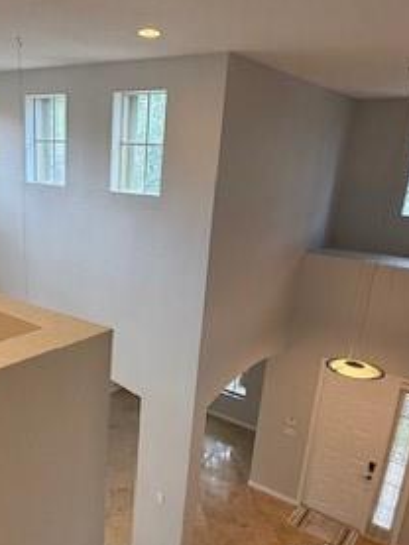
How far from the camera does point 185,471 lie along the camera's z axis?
15.7 ft

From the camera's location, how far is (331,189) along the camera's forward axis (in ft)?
22.2

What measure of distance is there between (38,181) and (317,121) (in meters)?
3.10

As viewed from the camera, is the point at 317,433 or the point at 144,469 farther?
the point at 317,433

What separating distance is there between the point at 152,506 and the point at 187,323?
78.0 inches

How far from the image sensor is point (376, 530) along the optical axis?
20.2 feet

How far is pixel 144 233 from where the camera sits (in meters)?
4.98

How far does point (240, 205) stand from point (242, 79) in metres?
1.01

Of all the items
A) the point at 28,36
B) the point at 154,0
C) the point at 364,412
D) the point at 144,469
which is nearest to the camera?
the point at 154,0

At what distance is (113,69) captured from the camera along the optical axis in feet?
16.8

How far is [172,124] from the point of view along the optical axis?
470 cm

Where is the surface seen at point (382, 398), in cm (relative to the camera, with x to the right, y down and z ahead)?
(194, 145, 606)

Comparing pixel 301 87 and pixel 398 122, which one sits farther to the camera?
pixel 398 122

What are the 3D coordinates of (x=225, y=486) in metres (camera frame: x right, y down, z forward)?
(0.25, 2.89, 6.81)

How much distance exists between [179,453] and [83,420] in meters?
3.44

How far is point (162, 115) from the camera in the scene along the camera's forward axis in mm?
4948

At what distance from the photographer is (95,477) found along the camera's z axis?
1701 mm

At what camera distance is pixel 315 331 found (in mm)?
6274

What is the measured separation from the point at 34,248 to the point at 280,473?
13.7 feet

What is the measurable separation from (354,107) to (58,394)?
6145 mm

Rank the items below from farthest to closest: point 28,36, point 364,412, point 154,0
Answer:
point 364,412, point 28,36, point 154,0

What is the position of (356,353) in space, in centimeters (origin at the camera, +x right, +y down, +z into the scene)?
(166, 95, 610)

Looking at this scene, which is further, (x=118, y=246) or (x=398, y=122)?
(x=398, y=122)
